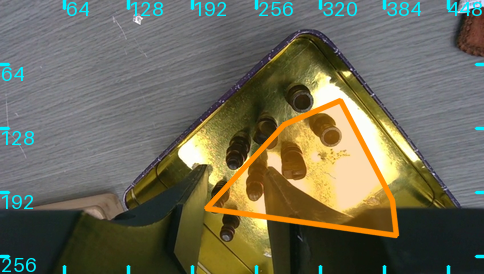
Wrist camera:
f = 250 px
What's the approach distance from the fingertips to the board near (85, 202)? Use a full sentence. The forward offset of the board near (85, 202) from the gripper's fingertips along the gripper's axis is 2.2cm.
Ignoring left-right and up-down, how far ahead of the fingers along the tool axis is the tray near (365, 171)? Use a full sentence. The approach depth from the fingertips to the tray near (365, 171) is about 2.3cm.
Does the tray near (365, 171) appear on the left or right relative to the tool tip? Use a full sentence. To reach the tray near (365, 171), the hand has to go right.
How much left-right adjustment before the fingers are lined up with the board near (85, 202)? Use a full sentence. The lateral offset of the board near (85, 202) from the gripper fingertips is 14.2cm left.
